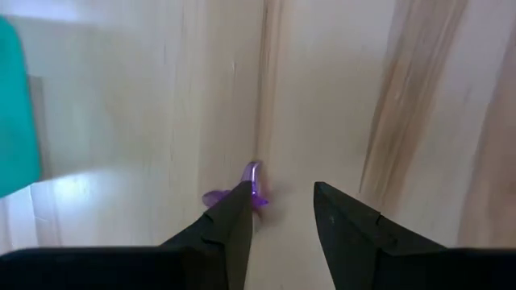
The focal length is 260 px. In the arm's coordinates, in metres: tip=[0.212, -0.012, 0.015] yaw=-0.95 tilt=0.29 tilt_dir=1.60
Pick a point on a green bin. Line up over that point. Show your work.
Green bin: pixel (16, 121)
Spot straight below the gripper: (292, 174)
Offset right in the picture ≈ -0.171 m
Offset up in the picture ≈ 0.025 m
Picture right, in the arm's axes = (cos(yaw), sin(yaw)) = (cos(-0.95), sin(-0.95)) = (0.582, -0.813)
Picture up, in the arm's axes = (-sin(yaw), cos(yaw)) = (0.813, 0.582)
Move = offset right × picture right + offset up × picture up = -0.171 × (0.582, -0.813) + 0.025 × (0.813, 0.582) = (-0.079, 0.154) m
Goal = tip + move = (0.212, -0.012) + (-0.079, 0.154) = (0.133, 0.142) m
Distance to move = √((-0.079)² + 0.154²) = 0.173 m
Lined up already (within 0.02 m)? 0.173 ≥ 0.02, so no
